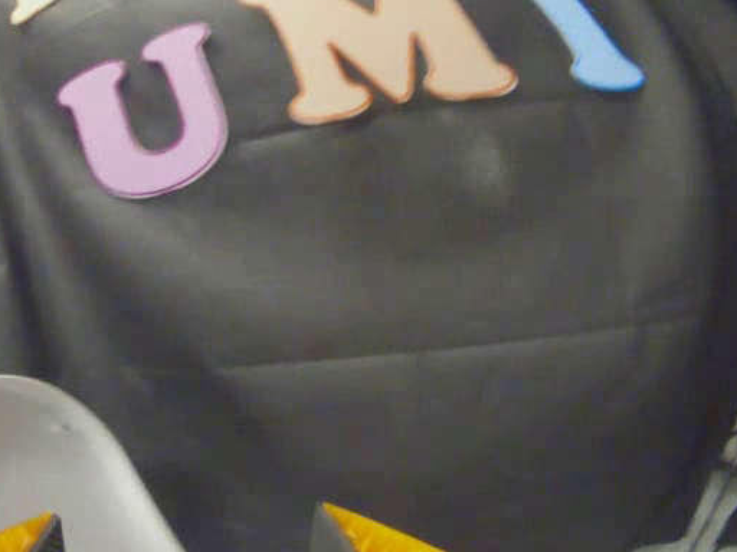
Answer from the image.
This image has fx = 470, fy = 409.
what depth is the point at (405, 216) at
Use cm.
69.3 centimetres

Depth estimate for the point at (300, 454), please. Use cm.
68.2 centimetres

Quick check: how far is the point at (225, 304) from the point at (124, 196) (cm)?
28.3 centimetres

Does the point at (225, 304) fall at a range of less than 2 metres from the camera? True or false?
true

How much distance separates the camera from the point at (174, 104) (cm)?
71.4 centimetres

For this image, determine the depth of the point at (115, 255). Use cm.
71.4 centimetres

